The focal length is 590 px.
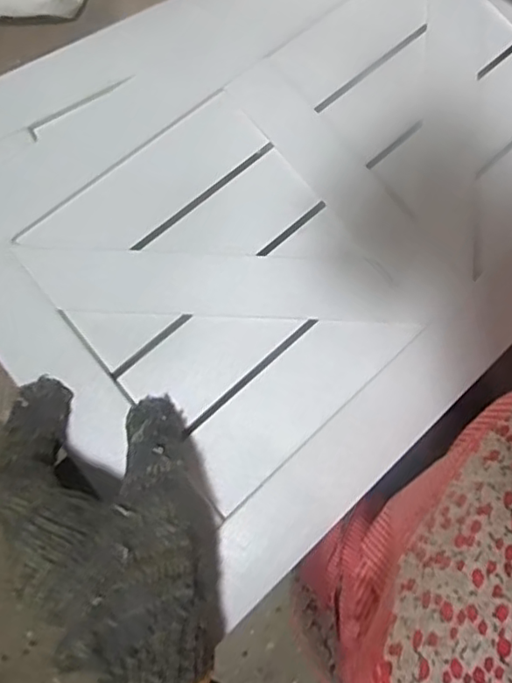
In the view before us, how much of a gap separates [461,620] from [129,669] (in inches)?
5.56

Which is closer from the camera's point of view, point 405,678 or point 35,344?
point 405,678

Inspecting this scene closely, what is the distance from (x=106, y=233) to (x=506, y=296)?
0.238 meters

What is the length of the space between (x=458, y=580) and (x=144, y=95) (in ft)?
1.010

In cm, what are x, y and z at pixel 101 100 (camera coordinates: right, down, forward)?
(-9.8, -15.6, 36.5)

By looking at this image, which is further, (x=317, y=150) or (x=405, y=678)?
(x=317, y=150)

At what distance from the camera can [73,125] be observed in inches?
14.36

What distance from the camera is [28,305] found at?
0.348m

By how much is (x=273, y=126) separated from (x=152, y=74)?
0.086 meters

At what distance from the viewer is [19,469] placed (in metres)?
0.302

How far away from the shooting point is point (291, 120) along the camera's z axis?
351 millimetres

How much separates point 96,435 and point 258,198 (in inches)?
6.12

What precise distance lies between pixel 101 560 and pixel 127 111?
0.244 metres

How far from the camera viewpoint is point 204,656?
30.1cm

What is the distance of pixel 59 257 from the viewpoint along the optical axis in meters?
0.350

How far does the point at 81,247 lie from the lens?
13.79 inches

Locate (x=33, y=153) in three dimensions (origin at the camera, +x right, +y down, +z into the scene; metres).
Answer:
(-0.135, -0.119, 0.363)

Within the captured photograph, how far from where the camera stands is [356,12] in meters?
0.355

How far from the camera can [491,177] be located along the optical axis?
1.147 ft

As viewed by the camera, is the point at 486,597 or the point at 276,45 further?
the point at 276,45

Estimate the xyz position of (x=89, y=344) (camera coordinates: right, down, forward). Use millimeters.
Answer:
(-89, -5, 348)
